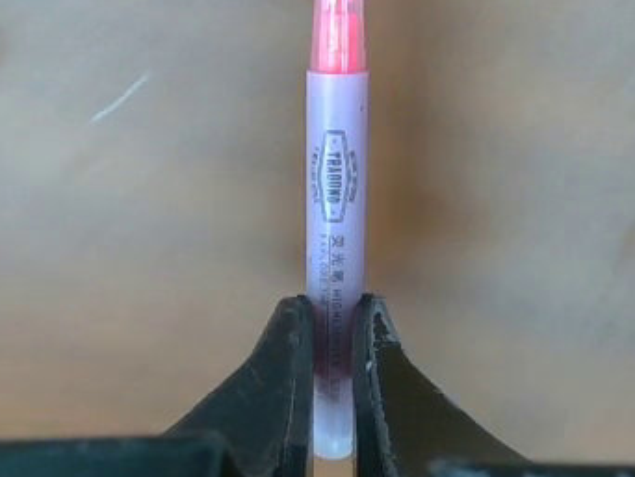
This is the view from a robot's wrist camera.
Does point (429, 407) sit beyond the 20 centimetres mark from the camera? (Y/N)
Answer: N
From where the camera is, is point (10, 154) the more distant one compared to point (398, 433)? (Y/N)
Answer: Y
What's the 3D distance point (71, 219) to point (8, 67), in centimetres? Digits only.
Answer: 3.9
Estimate the distance between the camera and point (414, 271). I need it in centimetres. Digits only.
Answer: 17.7
What depth would a depth sensor at the camera report for point (481, 197), in centimetres? Digits only.
Answer: 16.8
Is point (71, 219) in excess of 30 centimetres from the lens? (Y/N)
Answer: N
How far back from the lens is point (8, 67), in centimetres? Digits only.
Answer: 17.0
